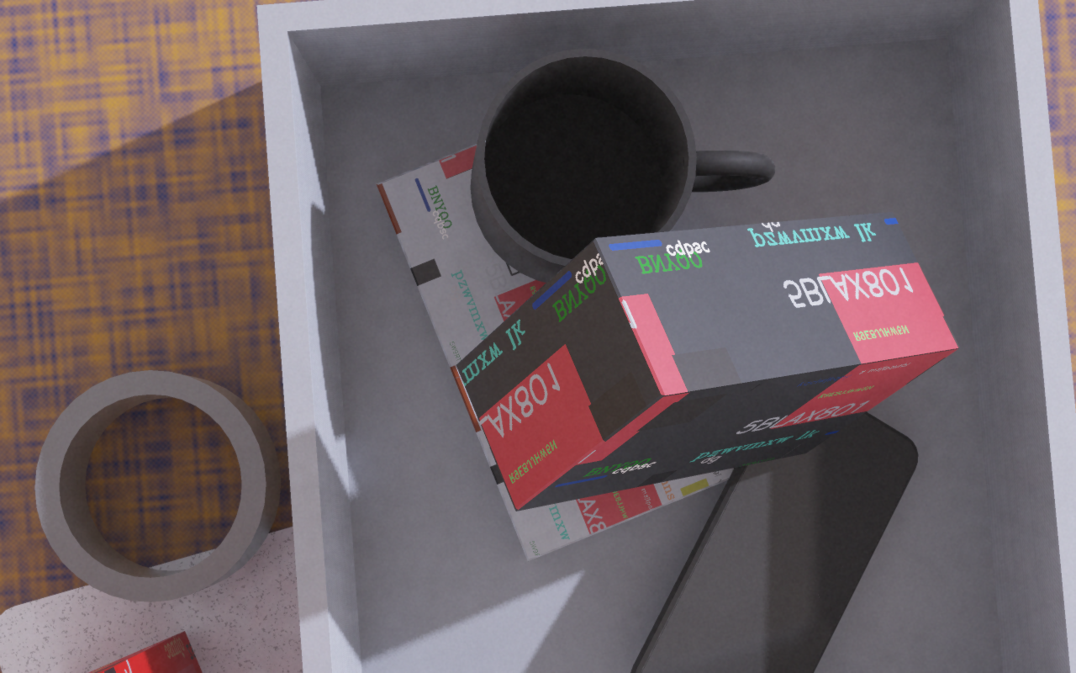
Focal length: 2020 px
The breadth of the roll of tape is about 10 centimetres.
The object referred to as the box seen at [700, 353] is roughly 18 centimetres long.
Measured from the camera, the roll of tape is 86 centimetres away.
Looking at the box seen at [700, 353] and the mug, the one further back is the mug.
